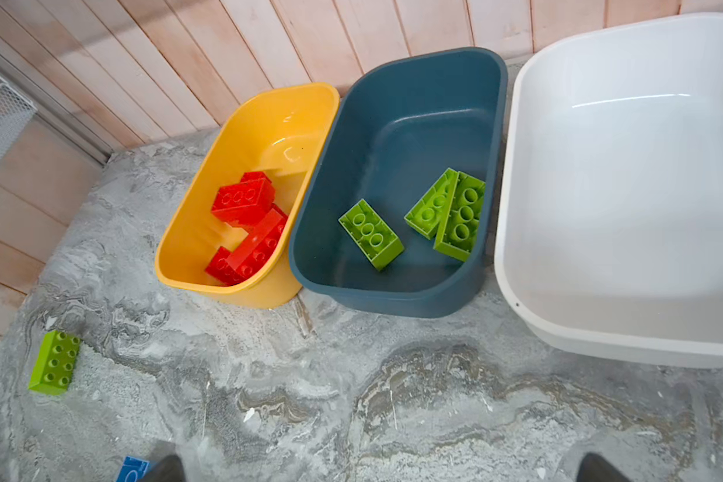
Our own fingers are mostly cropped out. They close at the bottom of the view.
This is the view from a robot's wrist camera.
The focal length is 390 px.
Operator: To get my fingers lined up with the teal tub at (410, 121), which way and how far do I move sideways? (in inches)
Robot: 1 in to the right or so.
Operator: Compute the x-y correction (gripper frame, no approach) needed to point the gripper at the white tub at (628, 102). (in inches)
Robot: Move 8 in to the right and 2 in up.
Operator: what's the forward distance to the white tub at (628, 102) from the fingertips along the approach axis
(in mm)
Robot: 305 mm along the approach axis.
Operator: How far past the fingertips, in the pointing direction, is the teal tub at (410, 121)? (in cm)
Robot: I'd say 40 cm.
